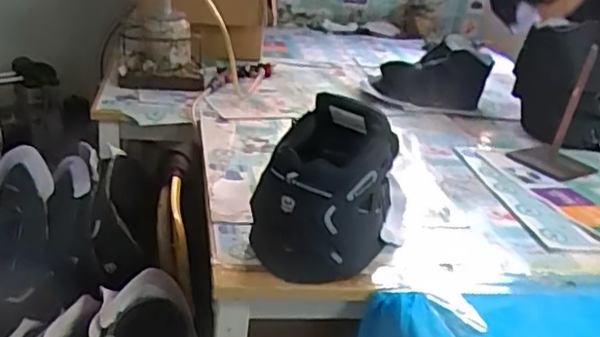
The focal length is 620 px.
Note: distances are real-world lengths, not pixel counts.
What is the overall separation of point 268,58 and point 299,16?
57.5 centimetres

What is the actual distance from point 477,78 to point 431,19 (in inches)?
33.65

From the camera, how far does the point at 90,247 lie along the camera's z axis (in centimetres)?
88.0

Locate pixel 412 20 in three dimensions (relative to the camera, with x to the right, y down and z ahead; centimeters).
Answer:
(40.5, -53.4, 228.5)

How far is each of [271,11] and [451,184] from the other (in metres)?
0.824

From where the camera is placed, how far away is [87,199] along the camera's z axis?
904mm

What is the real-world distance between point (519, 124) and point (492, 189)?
0.471 meters

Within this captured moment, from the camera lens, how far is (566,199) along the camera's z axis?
44.46 inches

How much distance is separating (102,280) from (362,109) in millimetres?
435

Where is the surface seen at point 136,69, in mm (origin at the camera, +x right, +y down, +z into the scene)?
(-331, -201, 1245)

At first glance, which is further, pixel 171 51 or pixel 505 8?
pixel 505 8

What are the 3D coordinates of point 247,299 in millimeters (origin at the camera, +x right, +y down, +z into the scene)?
(-62, 156, 738)

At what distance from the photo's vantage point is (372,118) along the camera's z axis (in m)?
0.738

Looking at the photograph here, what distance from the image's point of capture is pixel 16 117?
1.678m

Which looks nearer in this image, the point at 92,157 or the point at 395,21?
the point at 92,157

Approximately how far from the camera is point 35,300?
0.823m

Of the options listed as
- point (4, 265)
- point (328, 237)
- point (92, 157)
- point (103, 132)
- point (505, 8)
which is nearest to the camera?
point (328, 237)

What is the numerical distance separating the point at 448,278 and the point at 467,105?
2.789 ft

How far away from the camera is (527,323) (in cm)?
75.1

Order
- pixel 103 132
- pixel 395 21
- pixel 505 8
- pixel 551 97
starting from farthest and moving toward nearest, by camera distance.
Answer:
pixel 395 21, pixel 505 8, pixel 551 97, pixel 103 132

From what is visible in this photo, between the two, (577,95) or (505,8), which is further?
(505,8)

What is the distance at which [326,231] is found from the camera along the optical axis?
0.725m

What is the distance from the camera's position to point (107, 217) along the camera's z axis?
887 millimetres
